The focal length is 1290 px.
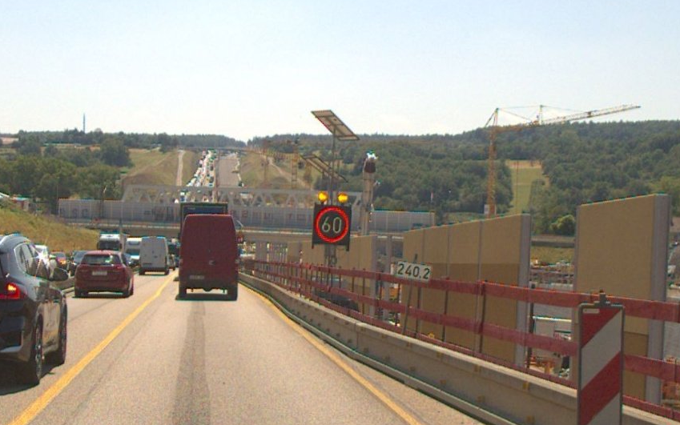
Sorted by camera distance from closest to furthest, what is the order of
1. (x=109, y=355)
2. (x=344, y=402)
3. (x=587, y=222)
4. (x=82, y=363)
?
(x=344, y=402)
(x=82, y=363)
(x=109, y=355)
(x=587, y=222)

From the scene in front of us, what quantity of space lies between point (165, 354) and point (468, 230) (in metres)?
23.3

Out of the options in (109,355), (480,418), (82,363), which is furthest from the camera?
(109,355)

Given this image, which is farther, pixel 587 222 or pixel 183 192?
pixel 183 192

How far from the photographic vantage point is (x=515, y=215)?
35.0 metres

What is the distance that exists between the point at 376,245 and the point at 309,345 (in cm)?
4271

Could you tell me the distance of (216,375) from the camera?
1567cm

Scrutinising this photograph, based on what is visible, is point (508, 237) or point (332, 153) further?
point (332, 153)

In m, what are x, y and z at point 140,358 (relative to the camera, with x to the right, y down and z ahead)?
(-2.78, 1.95, 17.89)

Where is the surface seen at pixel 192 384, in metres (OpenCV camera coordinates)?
(-1.68, 1.87, 14.63)

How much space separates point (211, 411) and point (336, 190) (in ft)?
116

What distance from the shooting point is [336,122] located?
47522mm

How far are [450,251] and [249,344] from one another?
2317 centimetres

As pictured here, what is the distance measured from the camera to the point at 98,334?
22.9m

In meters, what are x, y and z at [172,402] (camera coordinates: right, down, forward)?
(-1.68, 1.82, 12.85)

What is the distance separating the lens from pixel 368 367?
17298 millimetres

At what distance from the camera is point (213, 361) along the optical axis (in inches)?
706

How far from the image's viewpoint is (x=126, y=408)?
1233 centimetres

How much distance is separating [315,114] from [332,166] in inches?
74.0

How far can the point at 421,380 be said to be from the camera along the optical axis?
14.7 meters

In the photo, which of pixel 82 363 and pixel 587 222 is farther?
pixel 587 222

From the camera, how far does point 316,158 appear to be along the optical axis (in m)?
48.0

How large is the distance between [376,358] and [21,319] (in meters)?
5.93
